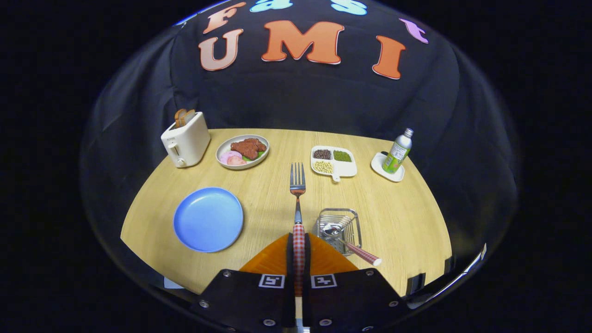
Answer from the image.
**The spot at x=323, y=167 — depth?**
476 mm

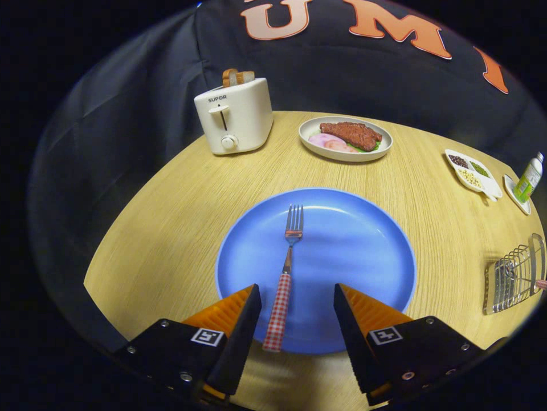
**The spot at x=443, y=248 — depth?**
163 mm

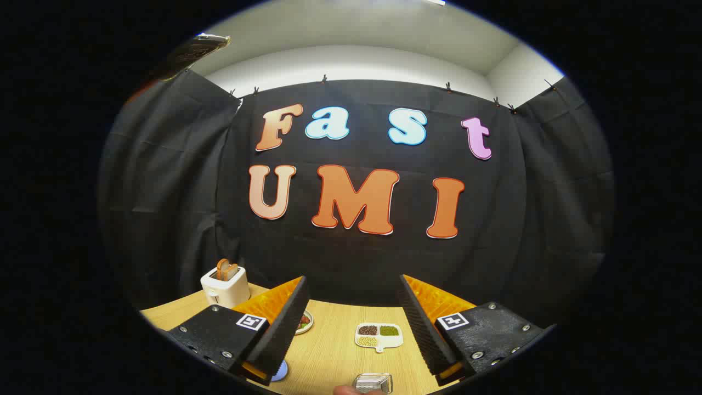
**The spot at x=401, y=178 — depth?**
743 mm

